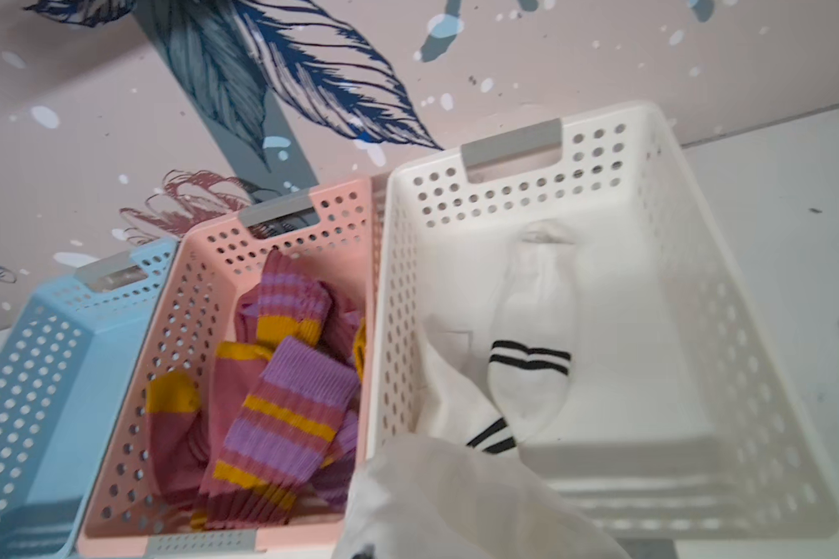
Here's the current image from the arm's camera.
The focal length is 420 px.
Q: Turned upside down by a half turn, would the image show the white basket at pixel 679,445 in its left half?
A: Yes.
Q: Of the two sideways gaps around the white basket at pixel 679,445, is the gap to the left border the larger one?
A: Yes.
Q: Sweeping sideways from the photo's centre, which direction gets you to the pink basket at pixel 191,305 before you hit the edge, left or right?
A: Left.
